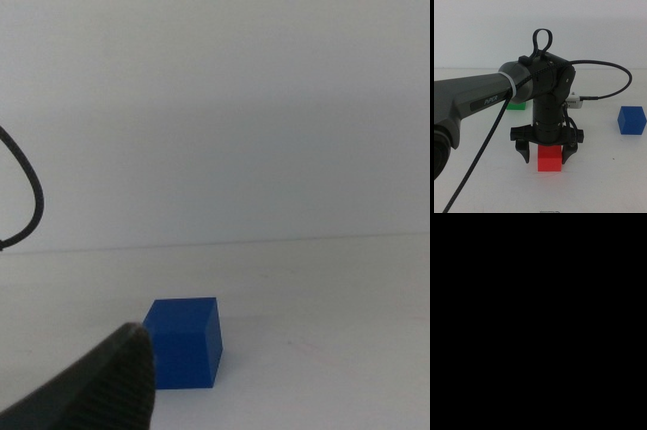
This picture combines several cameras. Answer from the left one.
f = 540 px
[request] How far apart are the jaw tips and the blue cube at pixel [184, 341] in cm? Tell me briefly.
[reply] From the fingertips, the distance to the blue cube at pixel [184, 341] comes to 29.0 centimetres.
